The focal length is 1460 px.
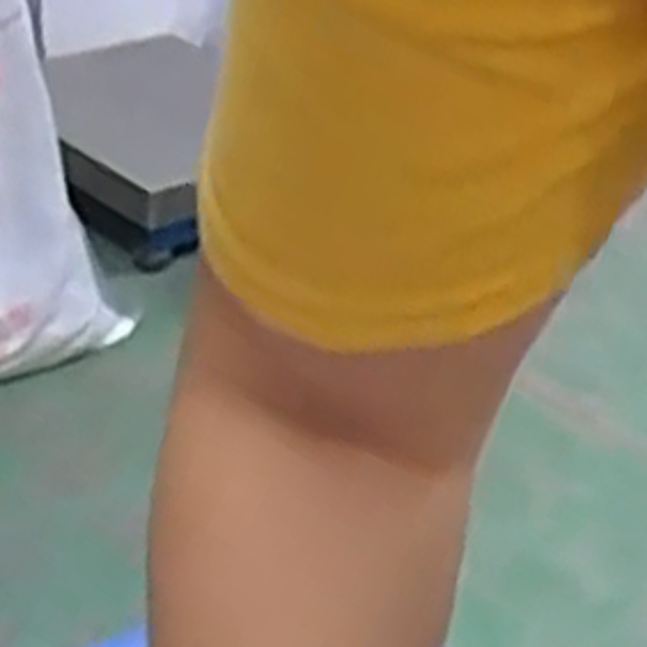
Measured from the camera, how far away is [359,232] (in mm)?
314

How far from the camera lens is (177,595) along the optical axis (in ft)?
1.180

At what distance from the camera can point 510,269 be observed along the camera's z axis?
1.036 feet

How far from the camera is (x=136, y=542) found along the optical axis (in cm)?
138.5

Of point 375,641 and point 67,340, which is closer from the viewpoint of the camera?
point 375,641

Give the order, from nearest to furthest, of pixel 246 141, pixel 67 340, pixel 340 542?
1. pixel 246 141
2. pixel 340 542
3. pixel 67 340

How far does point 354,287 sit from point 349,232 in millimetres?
12

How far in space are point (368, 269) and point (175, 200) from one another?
1.422 meters

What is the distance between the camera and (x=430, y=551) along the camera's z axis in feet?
1.248

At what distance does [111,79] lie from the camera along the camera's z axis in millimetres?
2023

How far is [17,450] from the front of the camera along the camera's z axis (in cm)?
149.5

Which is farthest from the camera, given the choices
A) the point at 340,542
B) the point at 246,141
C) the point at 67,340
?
the point at 67,340

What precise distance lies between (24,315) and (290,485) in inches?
47.70

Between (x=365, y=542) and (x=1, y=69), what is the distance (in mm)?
1087

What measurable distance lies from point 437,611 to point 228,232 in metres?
0.122

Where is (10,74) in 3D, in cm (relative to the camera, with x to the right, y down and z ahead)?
(-29.3, -23.2, 137.8)

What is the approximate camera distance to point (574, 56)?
0.915 feet

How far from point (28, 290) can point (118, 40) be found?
614mm

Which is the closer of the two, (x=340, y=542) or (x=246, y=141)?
(x=246, y=141)

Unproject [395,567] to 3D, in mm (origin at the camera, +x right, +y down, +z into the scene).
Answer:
(19, 62, 373)

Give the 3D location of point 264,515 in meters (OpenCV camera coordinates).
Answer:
(-0.014, 0.047, 0.358)

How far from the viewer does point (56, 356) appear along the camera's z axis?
1583 mm
